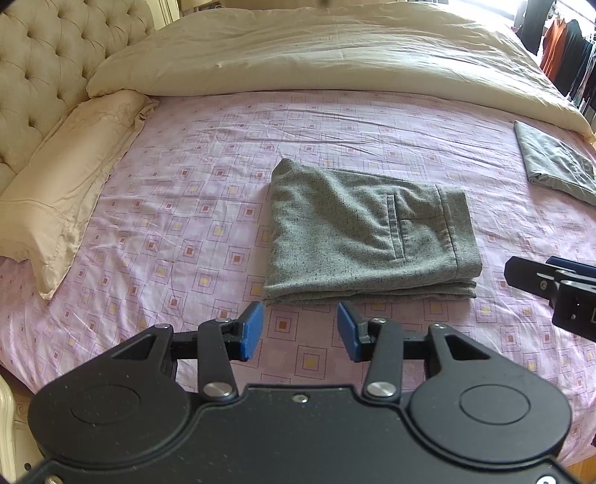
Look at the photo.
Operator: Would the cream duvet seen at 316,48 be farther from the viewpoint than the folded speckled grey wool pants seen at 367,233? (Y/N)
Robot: Y.
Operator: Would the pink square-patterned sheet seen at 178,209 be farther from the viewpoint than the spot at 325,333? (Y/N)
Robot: Y.
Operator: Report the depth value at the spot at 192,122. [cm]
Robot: 64.1 centimetres.
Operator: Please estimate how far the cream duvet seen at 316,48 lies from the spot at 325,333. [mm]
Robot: 799 millimetres.
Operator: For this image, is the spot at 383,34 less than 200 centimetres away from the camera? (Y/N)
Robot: Y.
